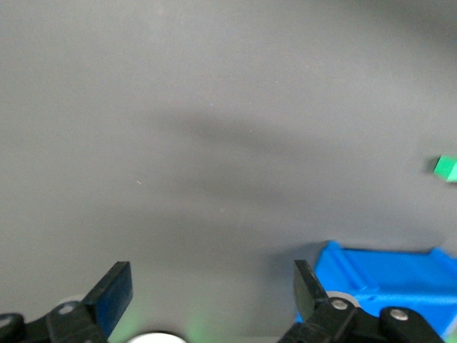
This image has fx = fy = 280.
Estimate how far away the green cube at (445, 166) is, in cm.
56.0
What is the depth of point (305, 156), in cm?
50.1
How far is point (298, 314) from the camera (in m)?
0.674
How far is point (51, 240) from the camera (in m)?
0.506
